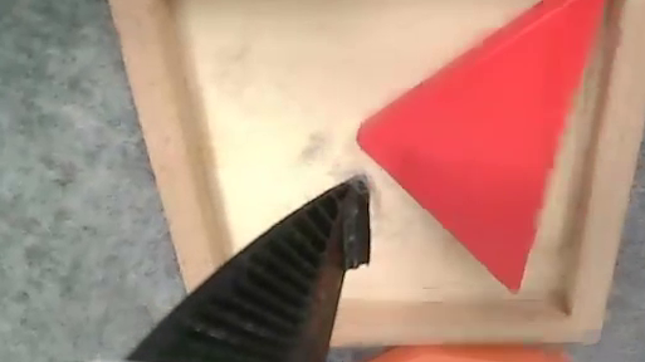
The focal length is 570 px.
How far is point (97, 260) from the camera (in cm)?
17.1
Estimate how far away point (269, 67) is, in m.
0.143
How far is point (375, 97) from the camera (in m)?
0.147
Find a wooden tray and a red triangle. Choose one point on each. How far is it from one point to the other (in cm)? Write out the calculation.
Wooden tray: at (264, 42), depth ~ 14.0 cm
Red triangle: at (468, 140), depth ~ 14.5 cm
Gap in the image plane ~ 5.6 cm
Depth gap = 14.5 - 14.0 = 0.5 cm
Distance = sqrt(gap in the image plane**2 + depth gap**2) = sqrt(5.6**2 + 0.5**2) = 5.6 cm
